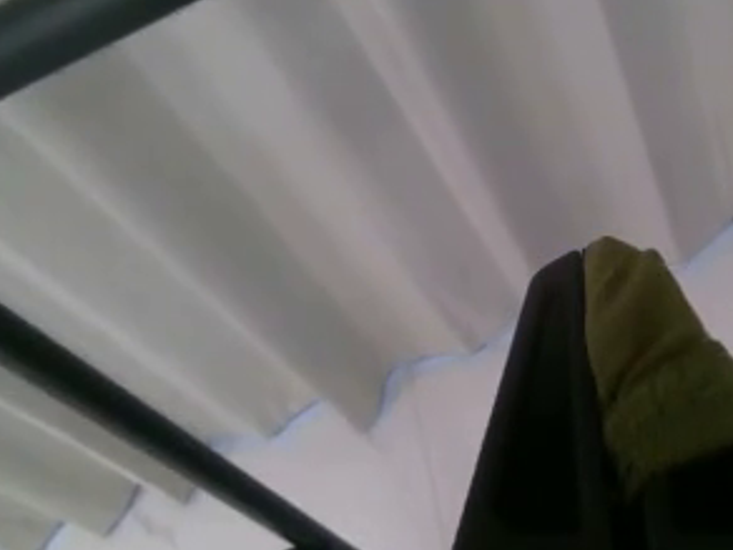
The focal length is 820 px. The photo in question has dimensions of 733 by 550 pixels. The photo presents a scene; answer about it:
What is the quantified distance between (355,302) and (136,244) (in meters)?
0.378

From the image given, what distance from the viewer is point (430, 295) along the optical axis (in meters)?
1.390

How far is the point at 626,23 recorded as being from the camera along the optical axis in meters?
1.036

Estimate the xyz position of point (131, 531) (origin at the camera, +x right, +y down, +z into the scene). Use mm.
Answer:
(-441, 495, 1655)

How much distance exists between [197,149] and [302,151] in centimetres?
13.6

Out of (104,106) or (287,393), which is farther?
(287,393)

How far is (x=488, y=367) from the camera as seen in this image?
147.7 centimetres

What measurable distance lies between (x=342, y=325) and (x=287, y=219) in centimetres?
26.0

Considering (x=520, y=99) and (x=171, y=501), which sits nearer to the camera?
(x=520, y=99)

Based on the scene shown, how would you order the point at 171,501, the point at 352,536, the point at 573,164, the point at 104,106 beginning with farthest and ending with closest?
the point at 171,501 → the point at 352,536 → the point at 573,164 → the point at 104,106

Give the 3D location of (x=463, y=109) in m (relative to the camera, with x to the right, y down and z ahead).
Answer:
(0.131, -0.220, 1.085)

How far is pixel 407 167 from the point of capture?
1203 millimetres

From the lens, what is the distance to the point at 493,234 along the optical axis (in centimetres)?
127.1

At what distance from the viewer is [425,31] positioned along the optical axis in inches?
39.48

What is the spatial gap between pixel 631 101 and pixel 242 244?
60.3 cm

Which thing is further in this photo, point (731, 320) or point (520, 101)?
point (731, 320)

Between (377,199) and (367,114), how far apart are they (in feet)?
0.488

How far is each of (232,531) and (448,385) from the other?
0.475 meters

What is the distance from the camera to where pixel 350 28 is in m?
1.025

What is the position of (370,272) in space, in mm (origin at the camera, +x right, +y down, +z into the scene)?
(12, -3, 1366)

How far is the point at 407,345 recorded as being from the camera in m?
1.525

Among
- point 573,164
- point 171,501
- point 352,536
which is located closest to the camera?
point 573,164

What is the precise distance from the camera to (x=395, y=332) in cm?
149.8
